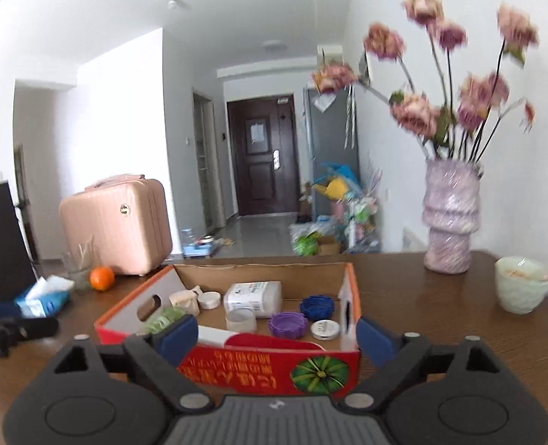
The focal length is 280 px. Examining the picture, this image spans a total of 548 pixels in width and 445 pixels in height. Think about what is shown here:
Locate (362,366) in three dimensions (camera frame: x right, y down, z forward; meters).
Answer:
(0.105, 0.168, 0.287)

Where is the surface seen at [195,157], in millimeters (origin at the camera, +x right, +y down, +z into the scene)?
(-1001, -849, 3448)

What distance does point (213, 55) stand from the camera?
11.427ft

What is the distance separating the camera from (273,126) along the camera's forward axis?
4.584m

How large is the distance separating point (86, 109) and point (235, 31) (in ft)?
6.570

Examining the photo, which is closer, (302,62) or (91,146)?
(91,146)

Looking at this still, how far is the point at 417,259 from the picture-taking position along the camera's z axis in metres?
0.589

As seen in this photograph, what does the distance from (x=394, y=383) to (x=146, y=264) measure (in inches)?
25.48

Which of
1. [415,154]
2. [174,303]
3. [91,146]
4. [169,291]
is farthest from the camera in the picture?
[91,146]

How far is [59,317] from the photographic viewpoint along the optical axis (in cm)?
43.4

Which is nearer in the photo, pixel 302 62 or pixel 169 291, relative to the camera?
pixel 169 291

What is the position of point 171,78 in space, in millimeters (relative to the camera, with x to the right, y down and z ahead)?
(-1133, -1632, 2692)

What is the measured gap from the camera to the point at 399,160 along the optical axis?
1483mm

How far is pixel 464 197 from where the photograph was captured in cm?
44.7

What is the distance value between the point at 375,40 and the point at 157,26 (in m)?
3.008

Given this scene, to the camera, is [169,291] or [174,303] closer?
[174,303]

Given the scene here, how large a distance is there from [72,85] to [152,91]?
1.330 m

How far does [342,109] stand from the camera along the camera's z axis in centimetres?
278.4

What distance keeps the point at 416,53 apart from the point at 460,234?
3.148 feet

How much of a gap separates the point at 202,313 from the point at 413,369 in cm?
42.5

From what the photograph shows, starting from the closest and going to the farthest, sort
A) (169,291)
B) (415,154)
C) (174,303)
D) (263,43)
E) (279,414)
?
(279,414)
(174,303)
(169,291)
(415,154)
(263,43)

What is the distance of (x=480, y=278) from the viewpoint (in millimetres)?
453

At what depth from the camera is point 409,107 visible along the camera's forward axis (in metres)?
0.353
